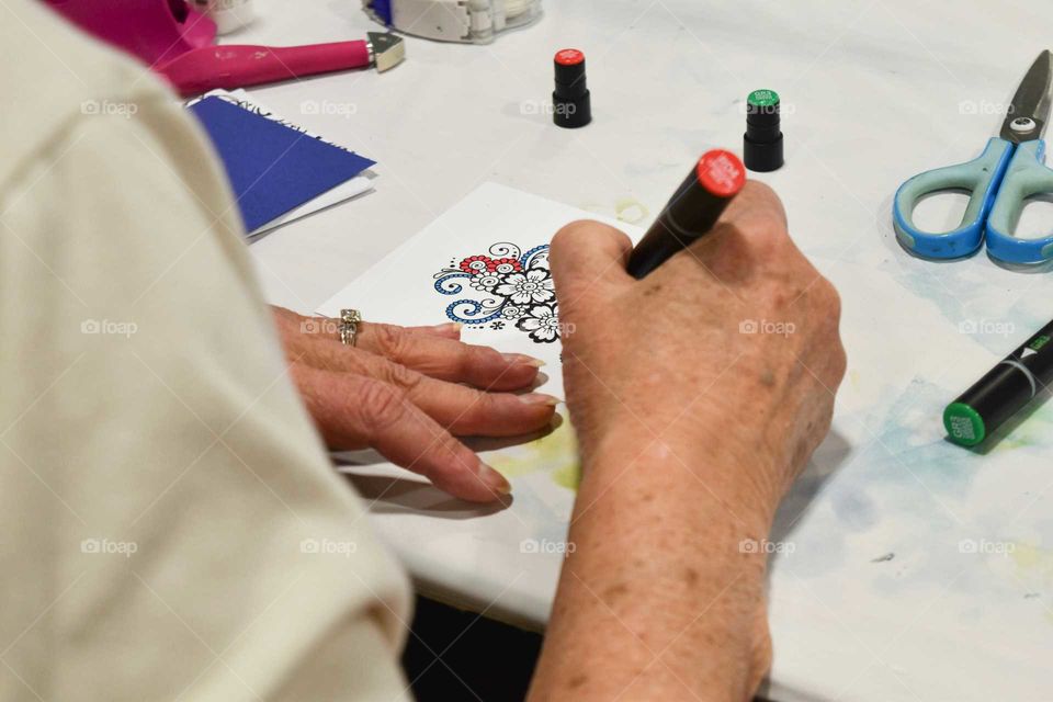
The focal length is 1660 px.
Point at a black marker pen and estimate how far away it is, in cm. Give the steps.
Location: (690, 211)
Opposite edges: (632, 275), (737, 157)
Apparent size = √((737 - 632)² + (275 - 157)²) = 158 px
Real size ≈ 5.5 cm
Distance from the camera = focal length × real size / apparent size = 1660 × 5.5 / 158 = 57.8 cm
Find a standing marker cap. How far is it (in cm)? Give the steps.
Location: (762, 132)
Opposite edges: (762, 90), (762, 172)
Apparent size = 172 - 90 = 82 px
Real size ≈ 3.7 cm
Distance from the camera = focal length × real size / apparent size = 1660 × 3.7 / 82 = 74.9 cm
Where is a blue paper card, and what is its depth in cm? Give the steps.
Location: (271, 161)
Opposite edges: (190, 109), (330, 188)
Apparent size = √((330 - 190)² + (188 - 109)²) = 161 px
Real size ≈ 7.4 cm
Distance from the camera = focal length × real size / apparent size = 1660 × 7.4 / 161 = 76.3 cm
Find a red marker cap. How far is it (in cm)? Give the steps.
Location: (570, 90)
Opposite edges: (568, 48), (572, 128)
Apparent size = √((572 - 568)² + (128 - 48)²) = 80 px
Real size ≈ 3.8 cm
Distance from the camera = focal length × real size / apparent size = 1660 × 3.8 / 80 = 78.8 cm
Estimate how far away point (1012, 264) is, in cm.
67.3
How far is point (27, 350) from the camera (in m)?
0.397
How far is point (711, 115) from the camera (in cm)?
78.6
